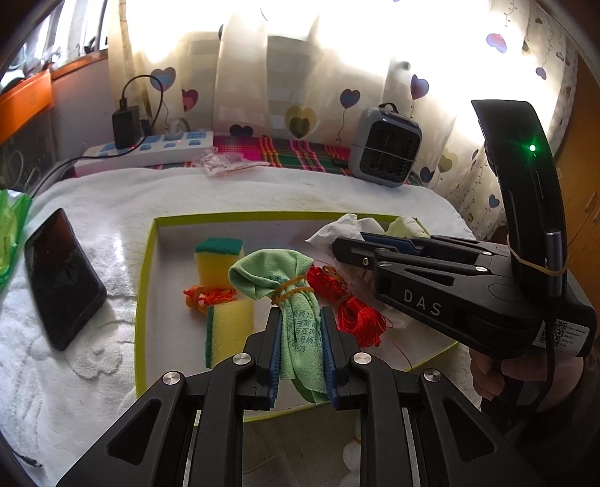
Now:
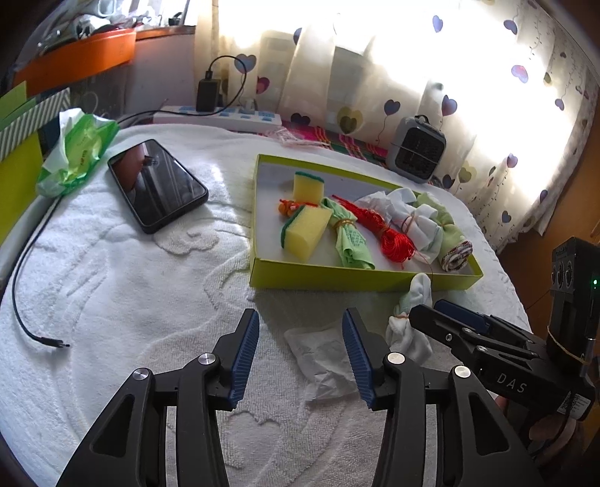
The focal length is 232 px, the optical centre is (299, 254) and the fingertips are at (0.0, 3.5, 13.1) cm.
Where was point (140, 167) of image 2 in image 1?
[46, 254]
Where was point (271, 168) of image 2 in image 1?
[179, 230]
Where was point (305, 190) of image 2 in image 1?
[214, 271]
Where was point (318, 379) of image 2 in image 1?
out of view
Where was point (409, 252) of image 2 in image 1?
[378, 335]
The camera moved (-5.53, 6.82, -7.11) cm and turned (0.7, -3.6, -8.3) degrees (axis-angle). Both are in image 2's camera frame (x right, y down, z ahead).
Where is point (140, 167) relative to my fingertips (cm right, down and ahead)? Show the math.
In image 1: (46, 254)
Lens distortion: too large to triangulate
Depth by eye ≈ 20.7 cm
Right of the camera ≈ -18.4 cm
Down from the camera ≈ -10.1 cm
From the fingertips = (right, down, depth) - fingertips = (-18.4, -10.1, 20.7) - (0.0, 3.5, 13.1) = (-18.4, -13.6, 7.6) cm
Between the fingers? no
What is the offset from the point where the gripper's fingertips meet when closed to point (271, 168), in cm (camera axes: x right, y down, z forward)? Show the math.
In image 1: (179, 230)
Lens distortion: too large to triangulate
Depth by eye ≈ 24.8 cm
Right of the camera ≈ -3.2 cm
Down from the camera ≈ -9.9 cm
From the fingertips = (right, down, depth) - fingertips = (-3.2, -9.9, 24.8) - (0.0, 3.5, 13.1) = (-3.2, -13.4, 11.7) cm
Between the fingers? no
